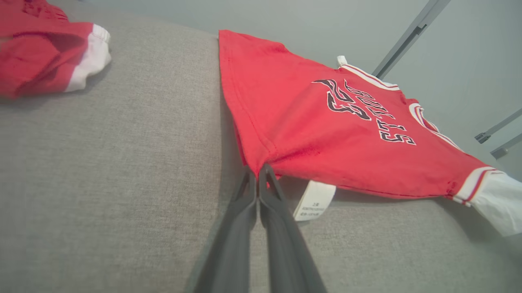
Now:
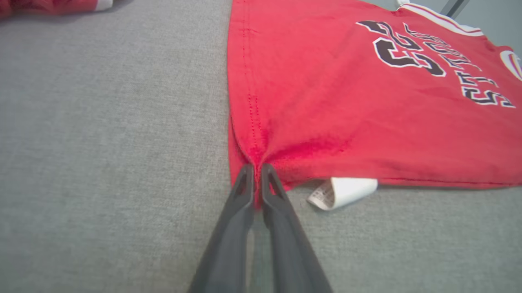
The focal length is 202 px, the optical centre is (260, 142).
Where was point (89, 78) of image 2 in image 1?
[70, 198]
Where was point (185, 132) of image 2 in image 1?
[180, 260]
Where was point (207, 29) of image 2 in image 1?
[190, 119]
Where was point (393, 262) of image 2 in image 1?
out of view
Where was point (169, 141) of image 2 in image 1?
[165, 274]
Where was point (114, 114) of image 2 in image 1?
[105, 247]
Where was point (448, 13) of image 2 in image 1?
[385, 65]
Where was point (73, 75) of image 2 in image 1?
[49, 195]
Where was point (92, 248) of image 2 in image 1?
out of view
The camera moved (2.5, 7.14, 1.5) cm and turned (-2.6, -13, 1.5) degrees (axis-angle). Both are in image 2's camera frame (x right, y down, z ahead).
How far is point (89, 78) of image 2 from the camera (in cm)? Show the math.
Match in image 1: (70, 198)
Lens distortion: too large to triangulate
Depth by eye: about 12.4 cm
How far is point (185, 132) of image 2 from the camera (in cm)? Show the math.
Match in image 1: (180, 260)
Lens distortion: small
Without the rotation = (180, 260) rotated by (2.6, 13, -1.5) degrees = (233, 243)
Disparity in y = 243 - 132 = 111 px
Pixels from centre = 243 - 142 = 101 px
Depth = (focal length * move down - pixels from centre * move ahead) / disparity = (202 * 7.14 - 101 * 1.5) / 111 = (1442.28 - 151.5) / 111 = 1290.78 / 111 = 11.6 cm
